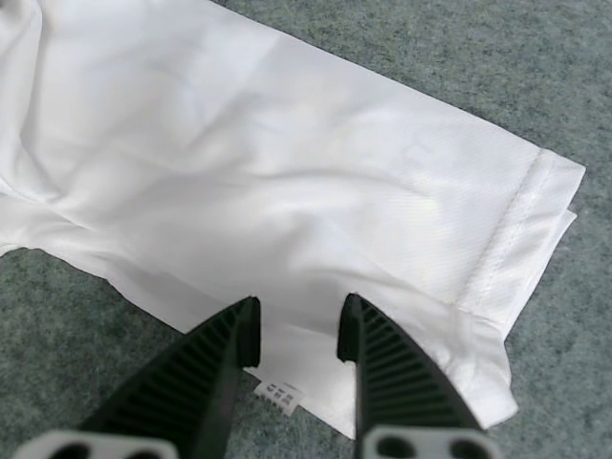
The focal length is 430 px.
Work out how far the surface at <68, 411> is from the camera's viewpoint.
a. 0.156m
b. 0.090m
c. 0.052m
a. 0.156m
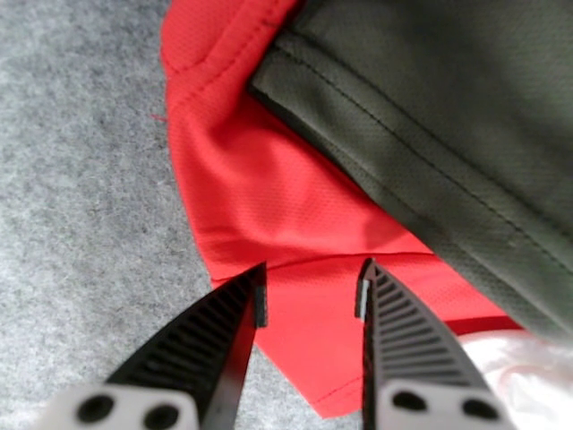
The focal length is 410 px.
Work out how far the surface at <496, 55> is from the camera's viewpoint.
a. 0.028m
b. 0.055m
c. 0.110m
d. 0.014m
c. 0.110m
